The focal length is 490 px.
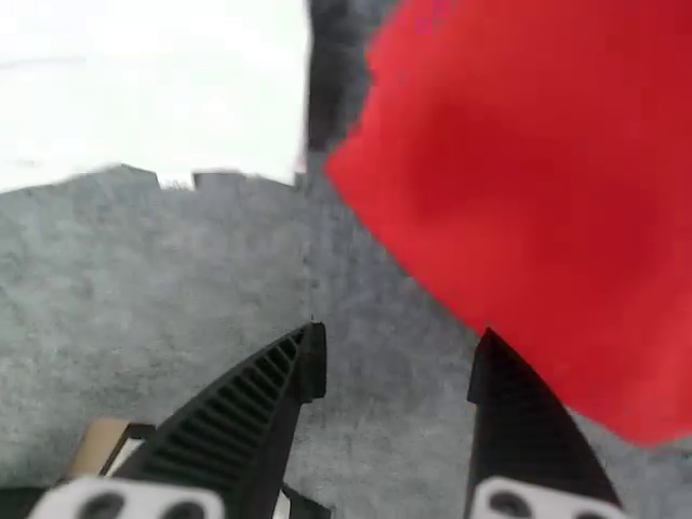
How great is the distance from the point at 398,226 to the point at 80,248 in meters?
0.144

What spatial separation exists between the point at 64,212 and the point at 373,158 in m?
0.139

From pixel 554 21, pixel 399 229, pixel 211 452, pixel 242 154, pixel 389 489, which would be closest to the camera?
pixel 211 452

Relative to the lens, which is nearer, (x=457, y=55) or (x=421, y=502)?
(x=457, y=55)

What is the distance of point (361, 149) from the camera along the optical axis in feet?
0.515

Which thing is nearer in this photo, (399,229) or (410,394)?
(399,229)

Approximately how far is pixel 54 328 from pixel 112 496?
199mm

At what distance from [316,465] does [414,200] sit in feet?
0.579

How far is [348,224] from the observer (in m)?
0.203

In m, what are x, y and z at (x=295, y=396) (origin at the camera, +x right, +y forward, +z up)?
(-0.014, 0.115, -0.032)

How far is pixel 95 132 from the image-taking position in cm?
19.1

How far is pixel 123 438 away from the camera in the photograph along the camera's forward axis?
0.268 metres

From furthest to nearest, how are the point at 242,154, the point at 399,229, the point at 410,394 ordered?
the point at 410,394, the point at 242,154, the point at 399,229

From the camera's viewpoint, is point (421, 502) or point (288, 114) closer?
point (288, 114)

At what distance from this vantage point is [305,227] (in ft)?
0.672

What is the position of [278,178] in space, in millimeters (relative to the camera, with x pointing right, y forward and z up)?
(-31, 196, 33)

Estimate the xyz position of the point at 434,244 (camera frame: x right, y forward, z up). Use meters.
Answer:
(0.026, 0.163, 0.005)

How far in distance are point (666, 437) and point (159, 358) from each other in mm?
213

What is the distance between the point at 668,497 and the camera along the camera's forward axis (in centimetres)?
26.8

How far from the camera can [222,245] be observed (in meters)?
0.210

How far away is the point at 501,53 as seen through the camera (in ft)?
0.458

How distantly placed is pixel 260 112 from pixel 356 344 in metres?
0.112

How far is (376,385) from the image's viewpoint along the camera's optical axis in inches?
9.44
